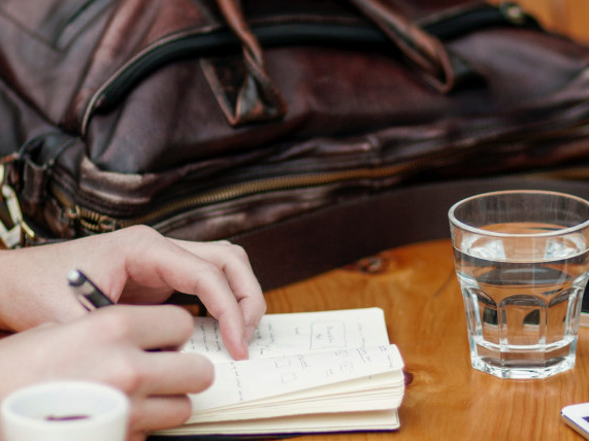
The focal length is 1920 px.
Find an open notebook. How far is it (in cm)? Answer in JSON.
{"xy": [299, 377], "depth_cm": 101.9}
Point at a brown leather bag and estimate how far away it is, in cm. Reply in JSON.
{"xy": [253, 91], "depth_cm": 122.6}
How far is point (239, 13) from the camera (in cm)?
126.1
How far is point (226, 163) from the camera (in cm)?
122.8
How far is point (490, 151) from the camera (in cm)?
134.7
